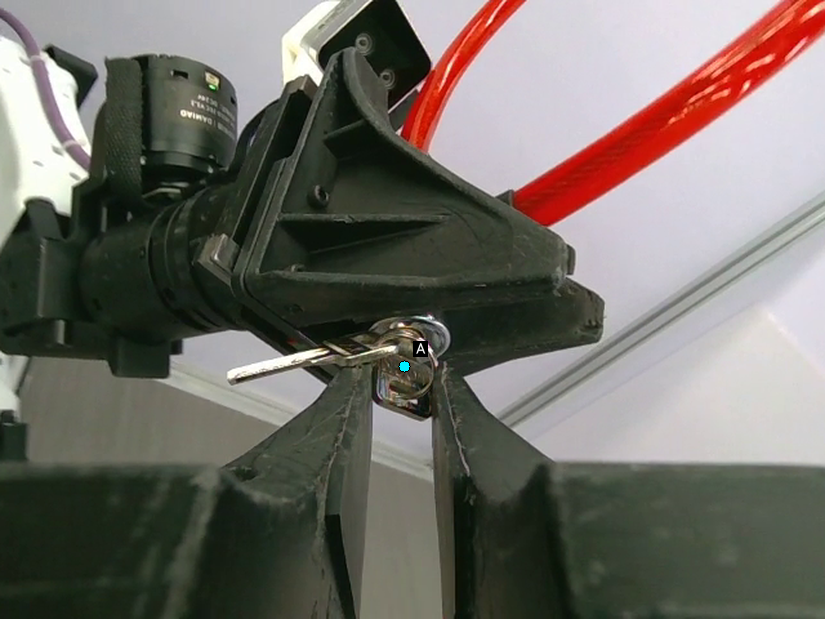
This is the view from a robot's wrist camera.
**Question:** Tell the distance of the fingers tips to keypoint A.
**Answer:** 0.7 centimeters

